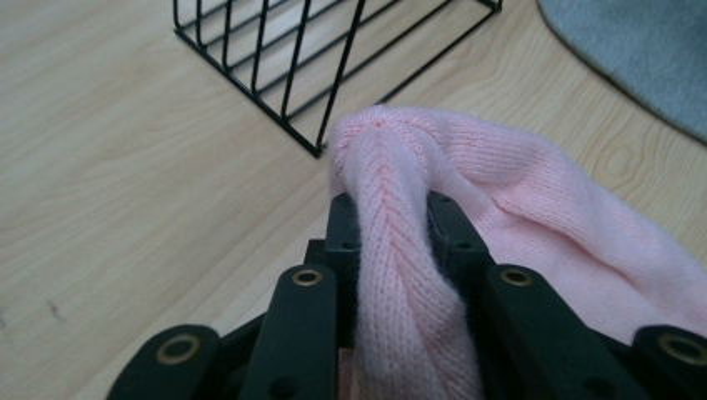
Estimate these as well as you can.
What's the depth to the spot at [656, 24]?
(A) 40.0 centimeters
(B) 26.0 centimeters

(B) 26.0 centimeters

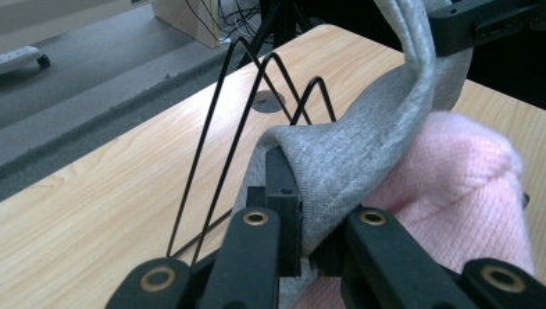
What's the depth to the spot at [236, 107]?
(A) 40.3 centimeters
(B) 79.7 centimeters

(A) 40.3 centimeters

